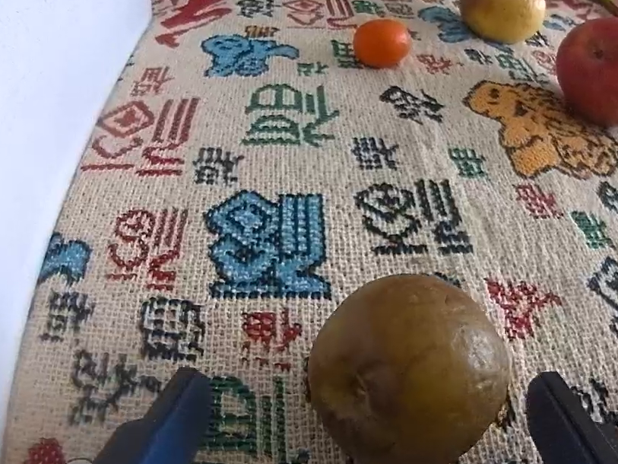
### Which way across the photo must the red apple be dragged so that it reaches the brown-green round fruit @ x=410, y=370? Answer right or left.
left

### Is the red apple closer to the camera or farther from it than the brown-green round fruit @ x=410, y=370?
farther

### Quick one: the brown-green round fruit @ x=410, y=370 narrower than 0.03 metres? Write 1 for yes and 0 for no.
0

### In the picture, would the yellow-green citrus be moved right or left to get to the red apple?
right

### Destination is the brown-green round fruit @ x=410, y=370. Moving the yellow-green citrus there: closer to the camera or farther from the camera?
closer

### If the robot picked up the brown-green round fruit @ x=410, y=370, which way would it have to carry it in the image to reach the yellow-green citrus, down or up?
up

### In the displayed image, does the red apple lie down or up relative to the brown-green round fruit @ x=410, y=370?
up

